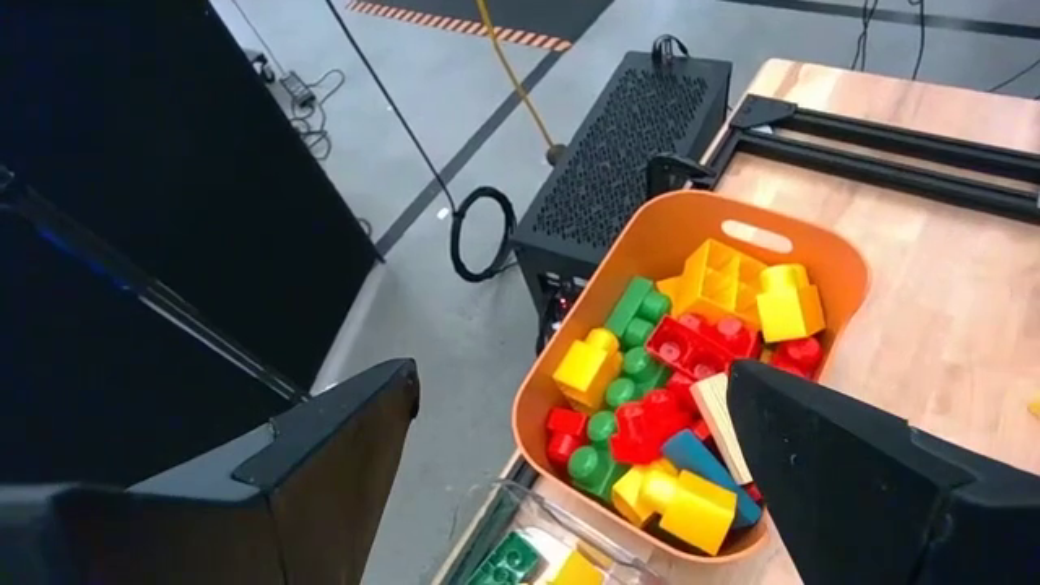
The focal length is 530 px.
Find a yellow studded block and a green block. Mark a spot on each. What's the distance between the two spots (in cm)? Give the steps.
Yellow studded block: at (788, 298), depth ≈ 41.4 cm
Green block: at (593, 470), depth ≈ 39.0 cm
Gap in the image plane ≈ 20.3 cm
Depth gap = 41.4 - 39.0 = 2.4 cm
Distance = √(gap in the image plane² + depth gap²) = √(20.3² + 2.4²) = 20.4 cm
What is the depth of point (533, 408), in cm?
40.6
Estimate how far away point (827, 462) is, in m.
0.078
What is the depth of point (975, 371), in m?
0.441
